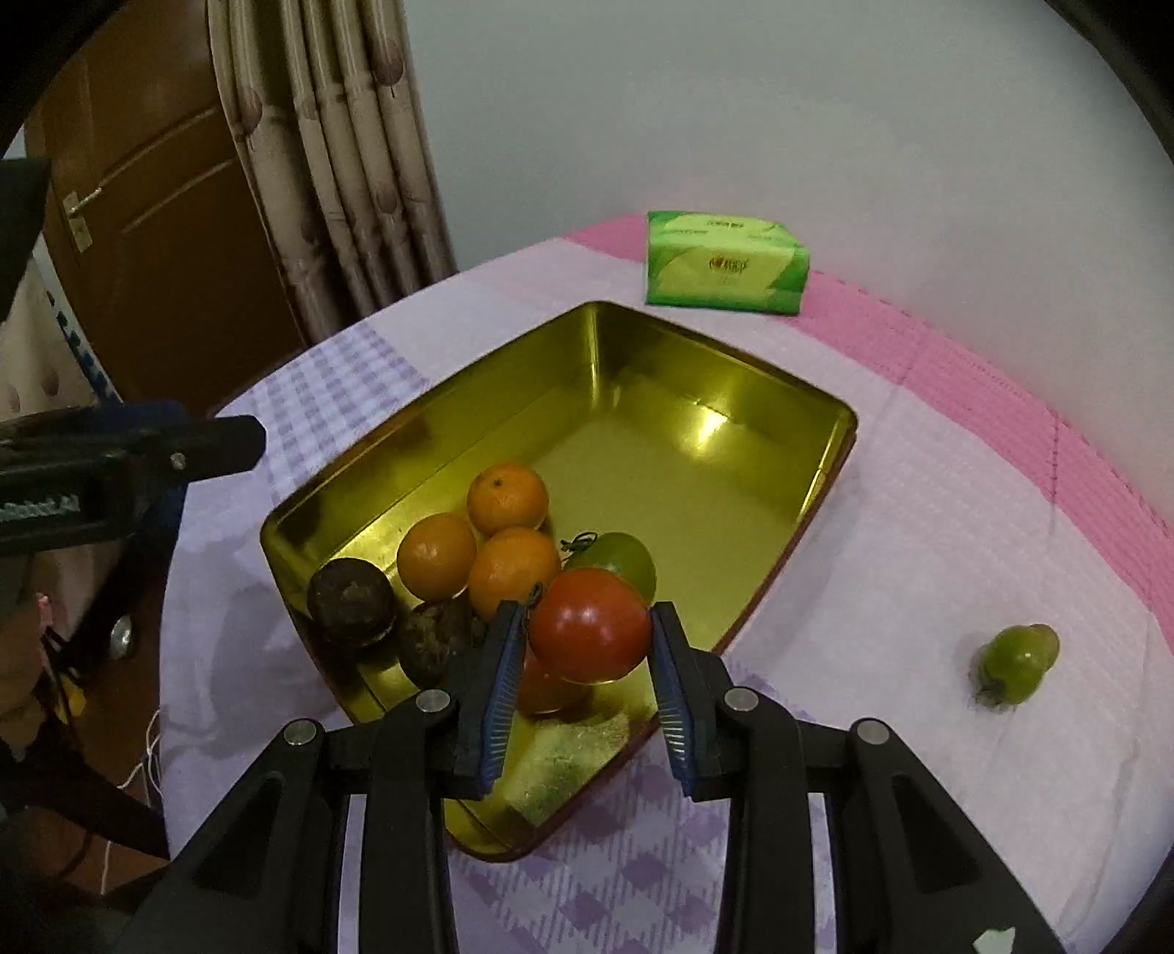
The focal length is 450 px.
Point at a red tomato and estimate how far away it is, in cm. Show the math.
Pixel: (588, 624)
Edge pixels: (543, 594), (638, 662)
Span in pixels = sqrt((638 - 543)^2 + (662 - 594)^2) = 117 px
True span: about 2.9 cm
Distance from the camera = focal length * true span / span in pixels = 450 * 2.9 / 117 = 11.2 cm
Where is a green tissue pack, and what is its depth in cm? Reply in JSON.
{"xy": [735, 263], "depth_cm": 30.3}
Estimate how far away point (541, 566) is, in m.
0.162
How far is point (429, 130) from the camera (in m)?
0.745
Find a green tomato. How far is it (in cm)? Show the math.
Pixel: (621, 555)
Edge pixels: (571, 540), (656, 576)
Span in pixels = sqrt((656 - 571)^2 + (576 - 540)^2) = 92 px
True span: about 3.6 cm
Distance from the camera = focal length * true span / span in pixels = 450 * 3.6 / 92 = 17.6 cm
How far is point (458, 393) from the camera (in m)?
0.225
